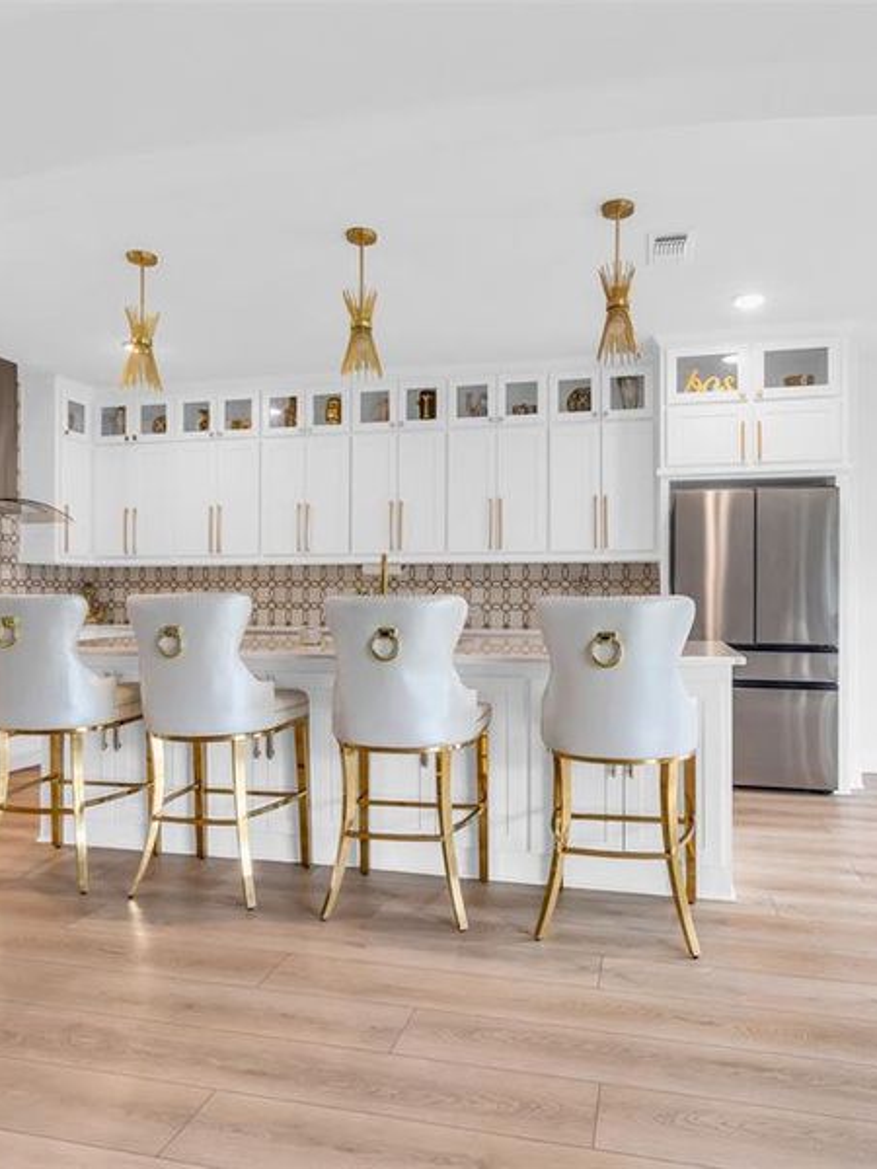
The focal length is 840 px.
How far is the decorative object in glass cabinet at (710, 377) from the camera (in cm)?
491.0
